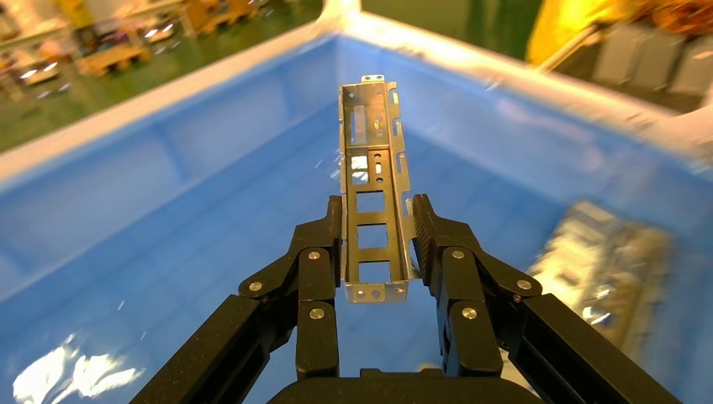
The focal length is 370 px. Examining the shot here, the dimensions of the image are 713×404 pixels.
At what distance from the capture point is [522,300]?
0.100 meters

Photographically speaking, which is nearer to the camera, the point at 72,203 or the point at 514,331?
the point at 514,331

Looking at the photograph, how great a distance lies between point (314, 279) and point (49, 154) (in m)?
0.249

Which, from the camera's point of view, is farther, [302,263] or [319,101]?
[319,101]

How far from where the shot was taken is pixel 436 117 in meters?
0.350

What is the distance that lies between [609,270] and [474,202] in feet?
0.347

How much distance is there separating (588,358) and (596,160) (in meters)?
0.242

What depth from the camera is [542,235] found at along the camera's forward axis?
0.918 ft

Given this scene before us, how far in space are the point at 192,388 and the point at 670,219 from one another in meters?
0.317

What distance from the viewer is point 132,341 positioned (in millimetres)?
233

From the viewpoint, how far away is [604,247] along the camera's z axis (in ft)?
0.847

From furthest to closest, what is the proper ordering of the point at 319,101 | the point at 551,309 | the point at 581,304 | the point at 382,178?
the point at 319,101 → the point at 581,304 → the point at 382,178 → the point at 551,309

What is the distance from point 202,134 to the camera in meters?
0.321

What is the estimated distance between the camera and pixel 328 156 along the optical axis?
0.352 m

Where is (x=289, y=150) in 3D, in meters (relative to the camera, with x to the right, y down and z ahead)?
(-0.066, -0.055, 0.359)

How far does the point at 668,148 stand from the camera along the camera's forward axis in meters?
0.243

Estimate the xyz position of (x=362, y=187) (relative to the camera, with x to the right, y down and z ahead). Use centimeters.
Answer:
(0.3, -0.9, 17.0)

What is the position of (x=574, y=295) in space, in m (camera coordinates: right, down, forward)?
(0.140, 0.057, 0.234)

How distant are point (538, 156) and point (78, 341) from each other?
14.20 inches

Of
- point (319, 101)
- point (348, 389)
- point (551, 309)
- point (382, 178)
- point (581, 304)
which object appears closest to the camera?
point (348, 389)

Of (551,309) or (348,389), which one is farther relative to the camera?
(551,309)

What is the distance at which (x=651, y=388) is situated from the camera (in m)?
0.074
